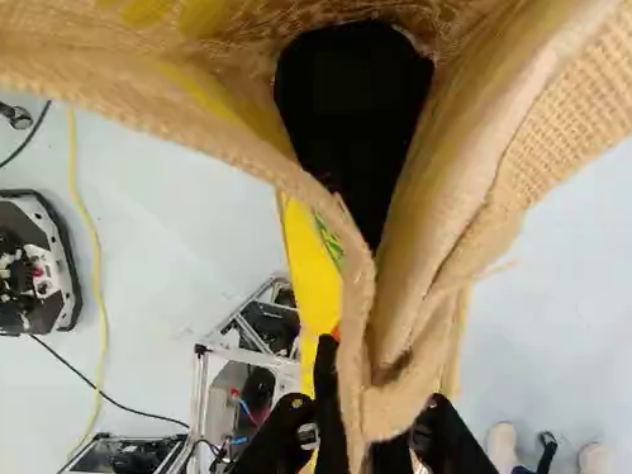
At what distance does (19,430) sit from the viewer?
1569mm

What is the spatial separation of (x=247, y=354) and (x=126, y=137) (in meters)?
0.931

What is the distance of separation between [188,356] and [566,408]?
1.577 metres

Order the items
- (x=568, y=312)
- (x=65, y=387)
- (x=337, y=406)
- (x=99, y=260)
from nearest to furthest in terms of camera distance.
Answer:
(x=337, y=406) < (x=568, y=312) < (x=99, y=260) < (x=65, y=387)

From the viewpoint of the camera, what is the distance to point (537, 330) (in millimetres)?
1001

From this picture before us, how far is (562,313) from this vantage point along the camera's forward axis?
3.201ft

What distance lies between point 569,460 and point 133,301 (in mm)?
1957

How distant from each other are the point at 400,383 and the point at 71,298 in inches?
59.80

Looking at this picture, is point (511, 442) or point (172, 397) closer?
point (511, 442)

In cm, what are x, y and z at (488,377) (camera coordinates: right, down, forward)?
(68.4, 55.7, 106.5)

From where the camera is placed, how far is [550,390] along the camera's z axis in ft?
3.364

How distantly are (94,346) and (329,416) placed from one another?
161.8cm

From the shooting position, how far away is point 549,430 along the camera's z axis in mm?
1050

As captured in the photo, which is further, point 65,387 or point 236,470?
point 65,387

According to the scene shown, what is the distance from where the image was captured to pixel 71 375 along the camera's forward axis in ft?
4.693

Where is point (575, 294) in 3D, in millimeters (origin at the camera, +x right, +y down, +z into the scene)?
(944, 204, 957)

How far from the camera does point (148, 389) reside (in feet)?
4.492

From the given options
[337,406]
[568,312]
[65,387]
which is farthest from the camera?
[65,387]

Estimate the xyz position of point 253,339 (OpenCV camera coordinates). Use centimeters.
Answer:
(-13.0, 21.7, 64.4)

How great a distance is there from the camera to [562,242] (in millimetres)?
941

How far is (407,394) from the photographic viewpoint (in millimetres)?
102

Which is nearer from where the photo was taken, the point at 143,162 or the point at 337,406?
the point at 337,406

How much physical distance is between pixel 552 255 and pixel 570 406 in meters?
0.662
